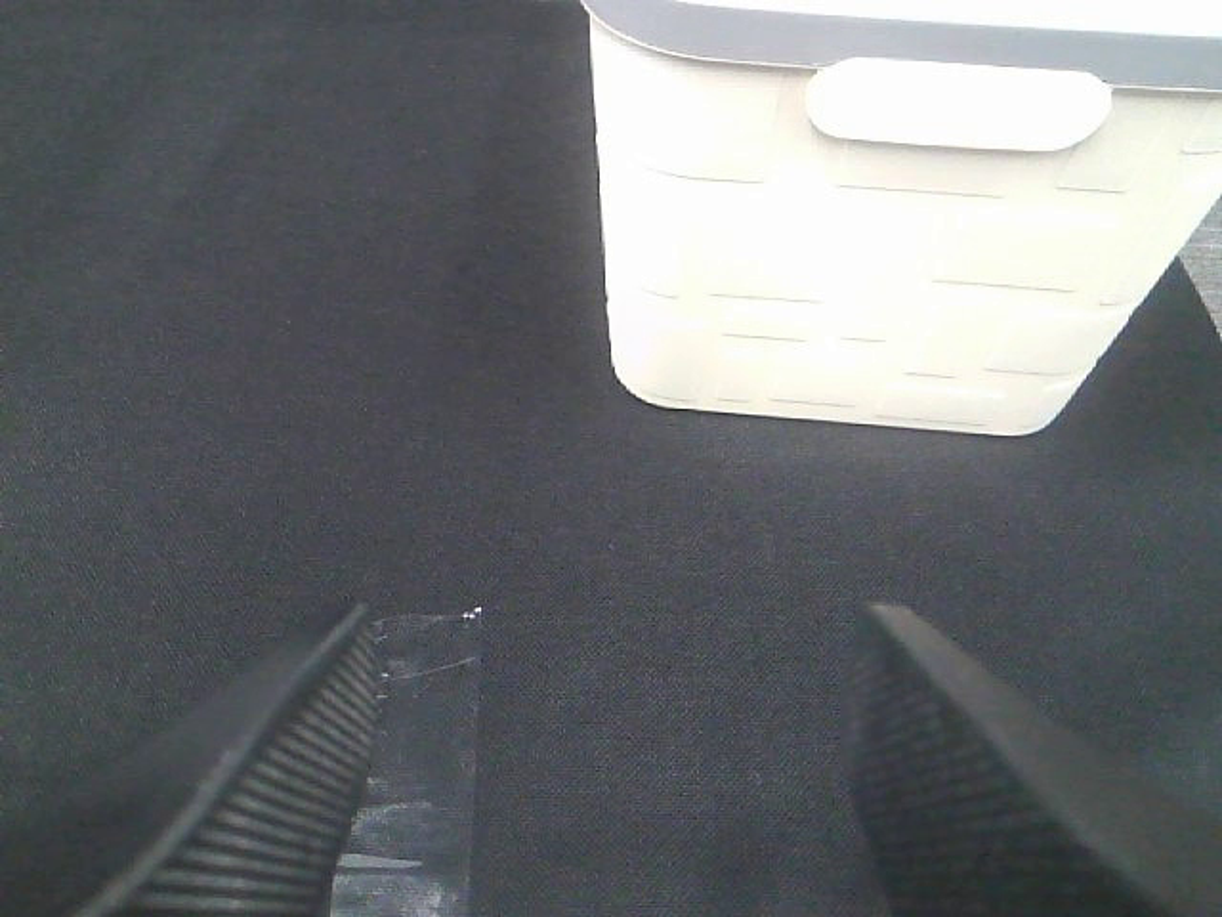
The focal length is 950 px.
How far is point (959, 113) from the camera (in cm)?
27.9
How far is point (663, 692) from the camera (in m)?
0.368
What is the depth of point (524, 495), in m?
0.422
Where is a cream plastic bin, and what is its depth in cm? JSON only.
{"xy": [860, 268], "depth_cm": 35.1}
